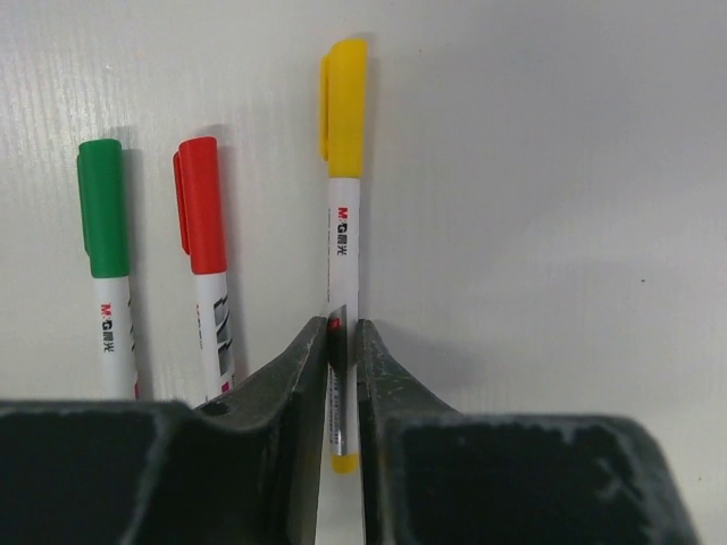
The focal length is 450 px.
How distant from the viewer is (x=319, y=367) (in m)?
0.119

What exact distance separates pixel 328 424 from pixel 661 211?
14.1 centimetres

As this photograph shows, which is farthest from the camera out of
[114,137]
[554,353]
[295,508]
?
[554,353]

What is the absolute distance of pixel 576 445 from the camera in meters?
0.033

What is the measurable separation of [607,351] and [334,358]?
0.332ft

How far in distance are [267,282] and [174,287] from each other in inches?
1.20

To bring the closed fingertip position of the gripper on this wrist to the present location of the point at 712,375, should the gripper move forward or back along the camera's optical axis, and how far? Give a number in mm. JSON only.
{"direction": "forward", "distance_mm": 20}

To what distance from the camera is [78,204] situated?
0.461ft

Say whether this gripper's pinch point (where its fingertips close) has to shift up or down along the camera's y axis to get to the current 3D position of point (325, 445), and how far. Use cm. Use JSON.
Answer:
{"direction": "down", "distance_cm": 4.1}

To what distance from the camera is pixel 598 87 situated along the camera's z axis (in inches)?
5.99

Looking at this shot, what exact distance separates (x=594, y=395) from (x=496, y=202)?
0.082m

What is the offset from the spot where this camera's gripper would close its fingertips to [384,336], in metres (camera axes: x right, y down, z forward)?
(0.007, 0.002, 0.006)

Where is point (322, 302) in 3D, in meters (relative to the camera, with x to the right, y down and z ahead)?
(-0.014, 0.009, 0.152)

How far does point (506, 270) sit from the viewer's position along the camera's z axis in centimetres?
15.6

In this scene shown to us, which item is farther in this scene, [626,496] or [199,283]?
[199,283]

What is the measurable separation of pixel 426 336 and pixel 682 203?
4.13 inches

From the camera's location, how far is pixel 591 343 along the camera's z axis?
6.40 inches

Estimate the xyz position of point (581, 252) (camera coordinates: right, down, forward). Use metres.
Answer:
(0.078, -0.008, 0.158)

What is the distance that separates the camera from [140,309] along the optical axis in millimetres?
146

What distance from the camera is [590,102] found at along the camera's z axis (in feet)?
0.500

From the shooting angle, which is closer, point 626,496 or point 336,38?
point 626,496

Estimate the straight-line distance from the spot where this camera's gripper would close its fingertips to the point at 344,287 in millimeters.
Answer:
17

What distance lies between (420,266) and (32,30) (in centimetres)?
14.1

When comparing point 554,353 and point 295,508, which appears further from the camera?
point 554,353

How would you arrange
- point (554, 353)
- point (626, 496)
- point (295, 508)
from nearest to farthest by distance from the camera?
1. point (626, 496)
2. point (295, 508)
3. point (554, 353)

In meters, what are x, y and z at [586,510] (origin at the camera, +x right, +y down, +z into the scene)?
(0.015, 0.016, 0.030)

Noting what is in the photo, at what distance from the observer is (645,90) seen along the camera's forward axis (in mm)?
154
